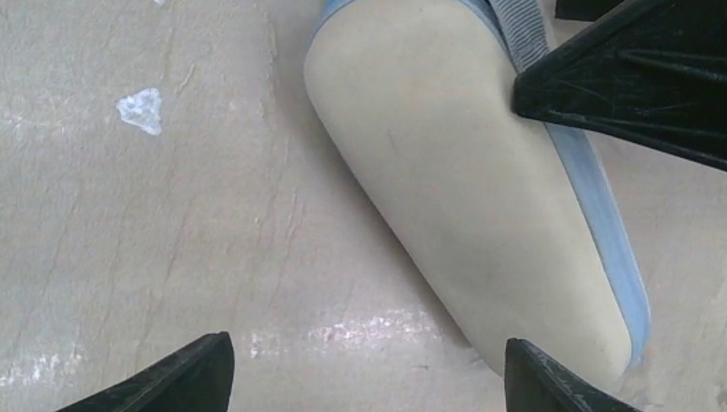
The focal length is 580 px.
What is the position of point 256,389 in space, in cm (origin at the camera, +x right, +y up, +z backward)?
(-4.7, -8.1, -25.4)

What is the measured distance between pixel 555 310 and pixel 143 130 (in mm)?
173

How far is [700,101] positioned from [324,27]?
11.9 centimetres

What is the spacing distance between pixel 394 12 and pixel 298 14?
0.226ft

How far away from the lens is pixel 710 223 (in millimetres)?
316

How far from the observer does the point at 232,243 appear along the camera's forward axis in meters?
0.246

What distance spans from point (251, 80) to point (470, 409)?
0.187 metres

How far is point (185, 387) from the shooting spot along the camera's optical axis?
113 mm

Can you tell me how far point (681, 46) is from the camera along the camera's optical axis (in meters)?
0.157

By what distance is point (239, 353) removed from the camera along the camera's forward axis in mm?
251

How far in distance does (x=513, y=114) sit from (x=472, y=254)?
2.17 inches

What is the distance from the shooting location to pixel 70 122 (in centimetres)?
22.6

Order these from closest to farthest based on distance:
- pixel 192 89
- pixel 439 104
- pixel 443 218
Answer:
pixel 439 104, pixel 443 218, pixel 192 89

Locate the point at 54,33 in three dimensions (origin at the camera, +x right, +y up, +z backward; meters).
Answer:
(-0.112, 0.062, -0.222)

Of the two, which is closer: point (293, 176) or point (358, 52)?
point (358, 52)

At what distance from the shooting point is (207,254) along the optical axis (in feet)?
0.800

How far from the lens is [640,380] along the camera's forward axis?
314 millimetres

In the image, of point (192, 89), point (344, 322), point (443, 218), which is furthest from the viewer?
point (344, 322)

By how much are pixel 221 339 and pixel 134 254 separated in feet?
0.366

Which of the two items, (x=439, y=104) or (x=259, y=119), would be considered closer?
(x=439, y=104)

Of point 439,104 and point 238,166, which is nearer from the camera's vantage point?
point 439,104

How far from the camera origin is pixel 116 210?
233 mm

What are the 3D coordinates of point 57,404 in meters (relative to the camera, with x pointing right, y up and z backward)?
(-0.123, -0.080, -0.233)
